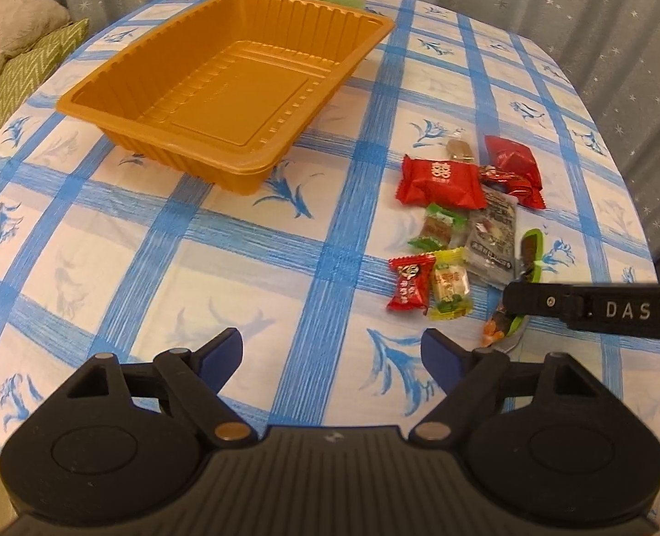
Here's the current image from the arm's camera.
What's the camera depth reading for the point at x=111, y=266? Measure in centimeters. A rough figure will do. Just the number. 20
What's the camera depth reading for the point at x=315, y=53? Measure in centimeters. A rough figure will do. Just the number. 34
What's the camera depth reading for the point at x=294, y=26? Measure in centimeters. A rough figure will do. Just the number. 32
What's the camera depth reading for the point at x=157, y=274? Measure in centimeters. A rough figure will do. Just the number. 20
